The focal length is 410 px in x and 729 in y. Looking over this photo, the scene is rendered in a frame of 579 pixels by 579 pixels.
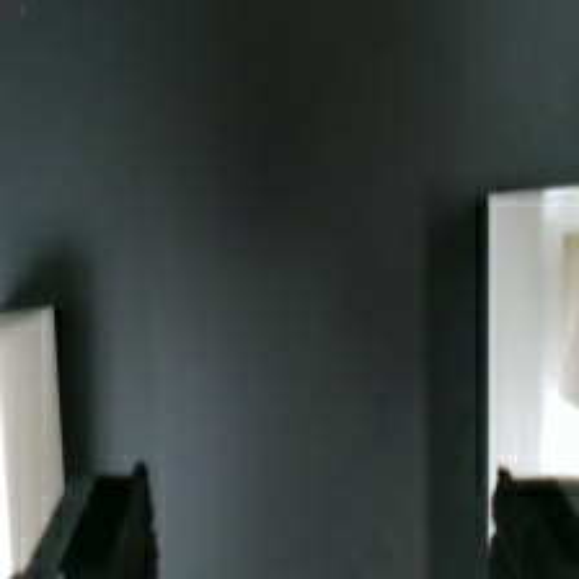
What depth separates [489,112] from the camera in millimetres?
146

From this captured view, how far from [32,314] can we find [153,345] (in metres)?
0.040

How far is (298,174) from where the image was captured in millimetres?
145

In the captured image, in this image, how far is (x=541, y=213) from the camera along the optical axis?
0.148 metres

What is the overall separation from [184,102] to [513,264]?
123 mm

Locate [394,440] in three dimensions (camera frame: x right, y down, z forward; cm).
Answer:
(3.7, 3.2, 15.1)

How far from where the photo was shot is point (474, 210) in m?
0.148

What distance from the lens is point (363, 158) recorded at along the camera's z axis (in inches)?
5.73

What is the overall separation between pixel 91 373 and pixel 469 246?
0.453ft

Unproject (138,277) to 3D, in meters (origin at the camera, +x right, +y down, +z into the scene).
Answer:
(-0.055, -0.001, 0.146)

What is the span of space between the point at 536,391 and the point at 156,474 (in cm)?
14.1

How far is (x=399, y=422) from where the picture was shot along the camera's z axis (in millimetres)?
151

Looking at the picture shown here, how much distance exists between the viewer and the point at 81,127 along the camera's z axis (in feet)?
0.468

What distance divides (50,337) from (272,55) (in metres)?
0.095

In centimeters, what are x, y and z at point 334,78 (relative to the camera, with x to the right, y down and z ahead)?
(1.4, -4.1, 14.4)

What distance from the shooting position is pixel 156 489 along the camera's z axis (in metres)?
0.150

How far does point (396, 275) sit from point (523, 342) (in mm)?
49

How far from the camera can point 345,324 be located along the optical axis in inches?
5.85
